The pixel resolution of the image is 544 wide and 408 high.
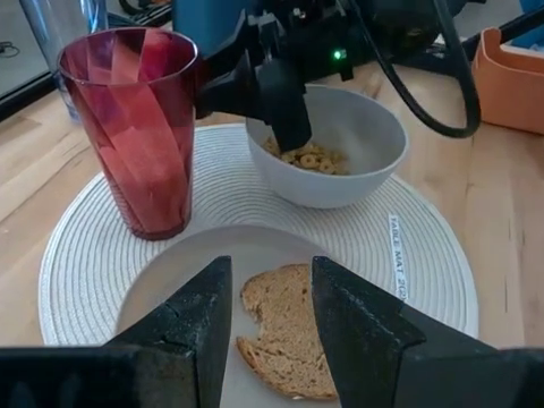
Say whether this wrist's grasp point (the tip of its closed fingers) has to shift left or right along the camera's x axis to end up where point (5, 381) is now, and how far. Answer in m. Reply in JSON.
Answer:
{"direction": "left", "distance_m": 0.026}

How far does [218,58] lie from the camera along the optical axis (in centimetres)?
34.0

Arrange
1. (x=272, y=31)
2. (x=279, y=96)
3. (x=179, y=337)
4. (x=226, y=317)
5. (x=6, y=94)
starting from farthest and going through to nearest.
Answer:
1. (x=6, y=94)
2. (x=272, y=31)
3. (x=279, y=96)
4. (x=226, y=317)
5. (x=179, y=337)

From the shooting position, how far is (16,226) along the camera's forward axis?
31.7cm

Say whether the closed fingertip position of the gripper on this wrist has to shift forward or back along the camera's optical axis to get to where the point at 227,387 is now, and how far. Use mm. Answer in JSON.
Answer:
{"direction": "forward", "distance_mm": 132}

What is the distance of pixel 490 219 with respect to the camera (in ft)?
1.268

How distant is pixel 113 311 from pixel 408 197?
30.2 cm

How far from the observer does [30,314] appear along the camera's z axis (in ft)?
0.857

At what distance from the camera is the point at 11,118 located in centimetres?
43.3

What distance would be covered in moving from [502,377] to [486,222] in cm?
38.9

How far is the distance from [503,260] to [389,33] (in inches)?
8.95

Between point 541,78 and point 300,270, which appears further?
point 541,78

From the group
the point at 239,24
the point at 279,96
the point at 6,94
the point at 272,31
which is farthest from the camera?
the point at 6,94

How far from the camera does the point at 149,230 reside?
0.311 m

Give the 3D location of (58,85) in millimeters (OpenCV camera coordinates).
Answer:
(-255, -141, 415)

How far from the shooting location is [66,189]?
14.02 inches

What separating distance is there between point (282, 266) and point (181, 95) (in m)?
0.160

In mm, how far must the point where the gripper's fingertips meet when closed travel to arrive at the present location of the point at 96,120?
175

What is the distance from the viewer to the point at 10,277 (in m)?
0.281

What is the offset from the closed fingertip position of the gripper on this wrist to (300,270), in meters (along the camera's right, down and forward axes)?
(0.023, 0.034, 0.195)

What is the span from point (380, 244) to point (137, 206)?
0.217 metres

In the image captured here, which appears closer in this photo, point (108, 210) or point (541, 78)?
point (108, 210)

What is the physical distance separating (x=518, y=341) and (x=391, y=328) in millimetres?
293

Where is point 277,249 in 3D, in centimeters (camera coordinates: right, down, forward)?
(0.4, 4.0, 32.5)

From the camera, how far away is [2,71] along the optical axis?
2.178 m

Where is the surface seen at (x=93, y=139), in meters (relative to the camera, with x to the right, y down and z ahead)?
(-0.123, -0.044, 0.243)

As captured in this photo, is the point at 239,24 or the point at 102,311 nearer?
the point at 102,311
